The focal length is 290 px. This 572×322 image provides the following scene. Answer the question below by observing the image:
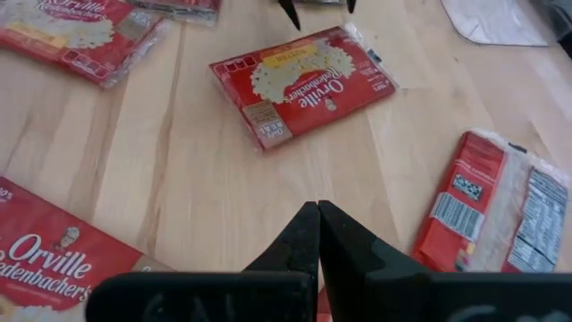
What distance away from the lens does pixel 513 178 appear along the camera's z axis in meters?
0.258

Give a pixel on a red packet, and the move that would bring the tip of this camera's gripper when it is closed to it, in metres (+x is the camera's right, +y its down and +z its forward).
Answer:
(299, 82), offset (0.001, -0.094, 0.167)

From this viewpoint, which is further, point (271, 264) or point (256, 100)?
point (256, 100)

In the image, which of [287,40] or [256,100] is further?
[287,40]

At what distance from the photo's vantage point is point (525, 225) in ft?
0.764

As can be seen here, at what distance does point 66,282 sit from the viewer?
0.178 metres

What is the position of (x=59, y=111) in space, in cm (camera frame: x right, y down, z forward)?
(-19.9, -4.4, 25.0)

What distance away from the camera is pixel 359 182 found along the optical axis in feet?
0.818

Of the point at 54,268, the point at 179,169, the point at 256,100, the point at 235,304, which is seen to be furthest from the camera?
the point at 256,100

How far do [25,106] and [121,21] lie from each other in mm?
119

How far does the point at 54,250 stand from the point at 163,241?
0.214ft

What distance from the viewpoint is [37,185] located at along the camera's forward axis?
21.7 centimetres

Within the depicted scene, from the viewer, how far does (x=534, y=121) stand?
0.308m

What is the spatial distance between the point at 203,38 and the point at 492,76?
1.093ft

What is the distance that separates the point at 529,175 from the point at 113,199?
1.160ft

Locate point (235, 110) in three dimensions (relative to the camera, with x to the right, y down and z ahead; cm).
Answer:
(-4.7, -4.7, 26.0)

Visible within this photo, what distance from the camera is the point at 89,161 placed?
0.758 ft

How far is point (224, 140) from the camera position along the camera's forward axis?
0.254 metres
